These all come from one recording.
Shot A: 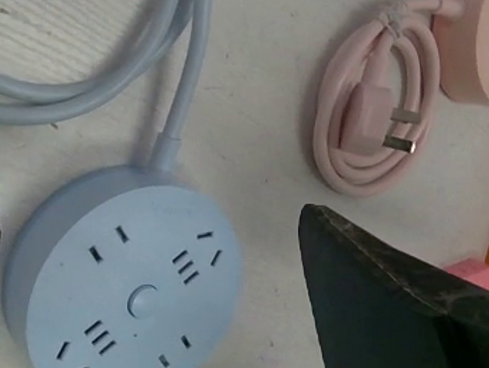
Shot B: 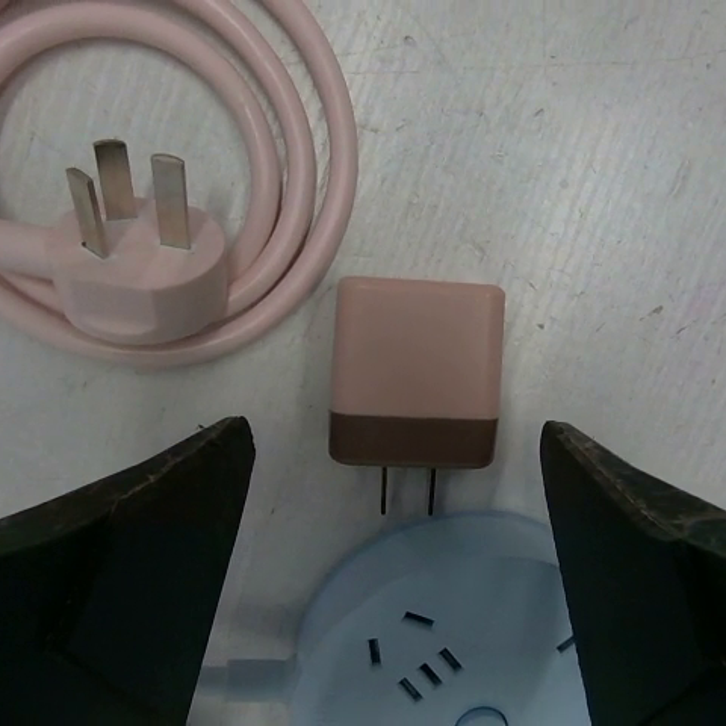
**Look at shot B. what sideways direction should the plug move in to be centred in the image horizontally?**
right

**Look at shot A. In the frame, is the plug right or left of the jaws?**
right

